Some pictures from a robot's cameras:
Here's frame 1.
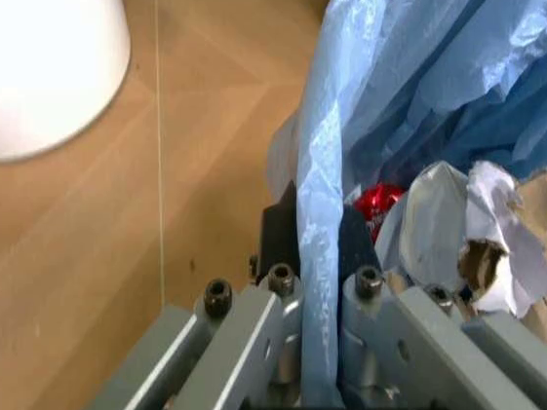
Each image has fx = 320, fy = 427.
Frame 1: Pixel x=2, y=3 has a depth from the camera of 30.9 cm.
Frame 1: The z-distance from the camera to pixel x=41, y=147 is 43.8 cm.
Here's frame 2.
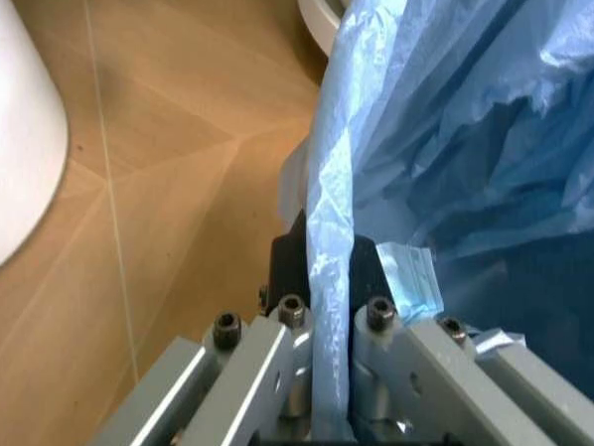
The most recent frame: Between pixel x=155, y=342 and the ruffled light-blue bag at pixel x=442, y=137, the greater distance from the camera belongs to pixel x=155, y=342.
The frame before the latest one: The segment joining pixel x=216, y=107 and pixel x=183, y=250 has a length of 20.3 cm.
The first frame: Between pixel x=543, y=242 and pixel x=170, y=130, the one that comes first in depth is pixel x=543, y=242.
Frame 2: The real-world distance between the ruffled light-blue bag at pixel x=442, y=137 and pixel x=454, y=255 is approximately 7.6 cm.
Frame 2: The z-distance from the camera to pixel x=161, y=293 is 41.2 cm.
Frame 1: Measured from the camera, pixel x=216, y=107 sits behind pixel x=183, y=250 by 10.0 cm.
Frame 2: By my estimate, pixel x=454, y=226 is 23.5 cm from the camera.
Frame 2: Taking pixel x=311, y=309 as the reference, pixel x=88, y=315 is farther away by 29.7 cm.
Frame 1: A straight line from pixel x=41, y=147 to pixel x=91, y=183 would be 7.0 cm long.
